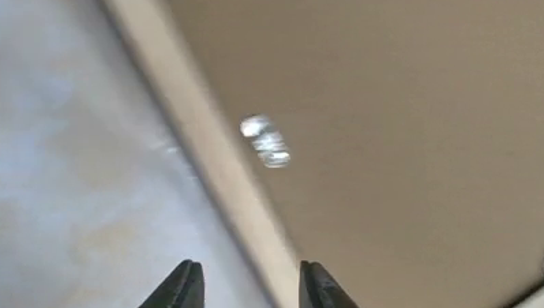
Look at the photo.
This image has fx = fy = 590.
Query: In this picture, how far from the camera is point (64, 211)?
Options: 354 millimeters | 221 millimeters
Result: 221 millimeters
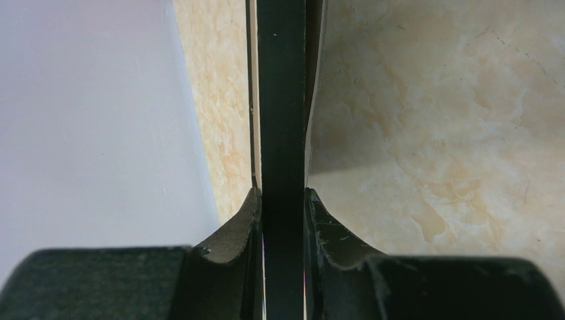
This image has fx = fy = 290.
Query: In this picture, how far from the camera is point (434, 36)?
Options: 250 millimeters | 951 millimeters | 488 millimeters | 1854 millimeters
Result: 250 millimeters
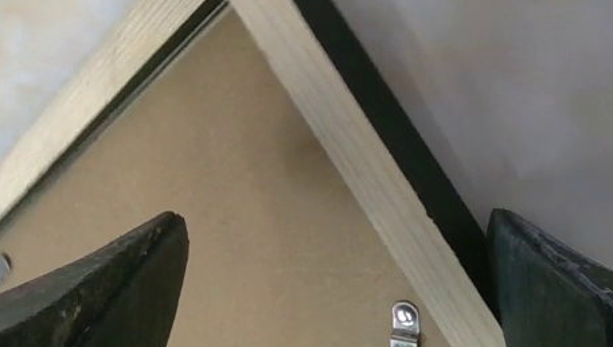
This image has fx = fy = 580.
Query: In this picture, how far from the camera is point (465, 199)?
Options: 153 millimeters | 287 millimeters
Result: 153 millimeters
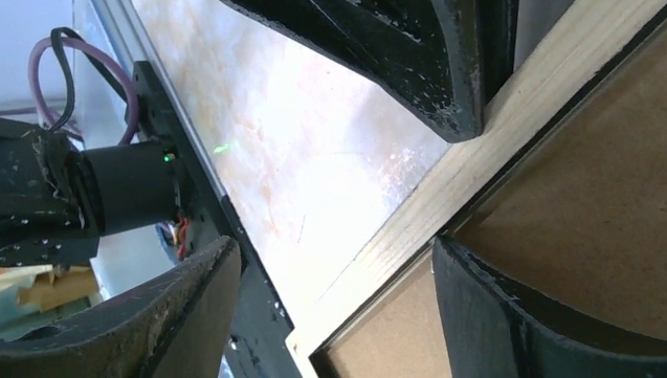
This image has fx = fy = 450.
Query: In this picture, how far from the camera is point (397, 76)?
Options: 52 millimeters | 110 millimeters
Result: 110 millimeters
